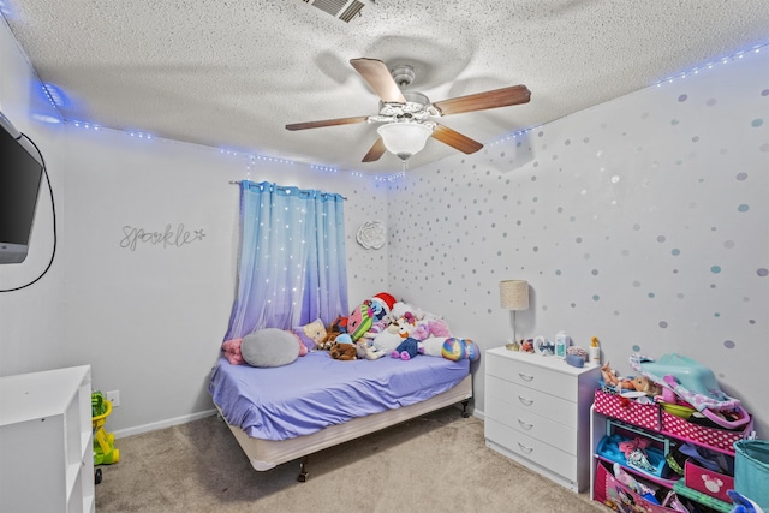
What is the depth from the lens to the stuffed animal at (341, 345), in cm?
319.6
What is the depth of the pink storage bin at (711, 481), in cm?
177.3
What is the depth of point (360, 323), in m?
3.64
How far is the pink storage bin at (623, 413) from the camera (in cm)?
208.0
